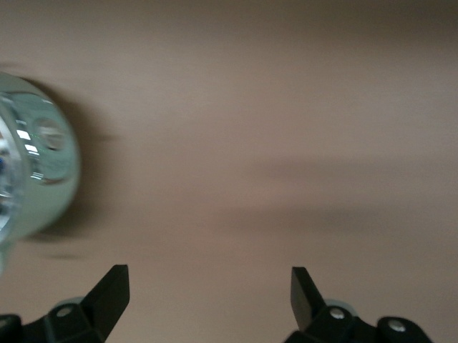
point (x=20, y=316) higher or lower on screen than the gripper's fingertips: Lower.
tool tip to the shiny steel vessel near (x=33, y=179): 12 in.
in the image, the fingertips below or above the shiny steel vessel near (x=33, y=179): Below.
